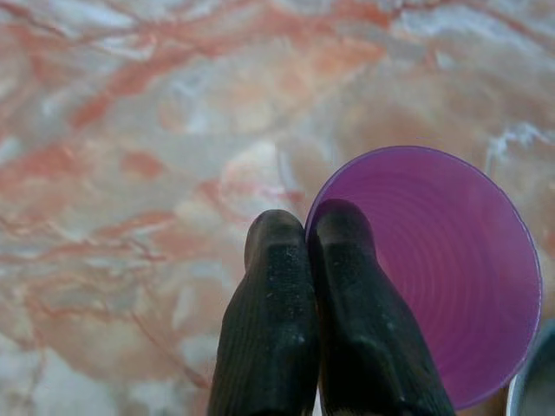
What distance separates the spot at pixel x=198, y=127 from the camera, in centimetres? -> 24.3 centimetres.
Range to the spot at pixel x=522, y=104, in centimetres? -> 30.5 centimetres.
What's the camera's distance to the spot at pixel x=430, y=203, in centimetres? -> 12.7 centimetres.
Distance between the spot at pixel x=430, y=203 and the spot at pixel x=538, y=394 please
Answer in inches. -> 5.2 inches.
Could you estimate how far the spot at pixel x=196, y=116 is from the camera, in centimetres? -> 24.8 centimetres.
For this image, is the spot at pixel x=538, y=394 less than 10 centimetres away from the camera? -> No.
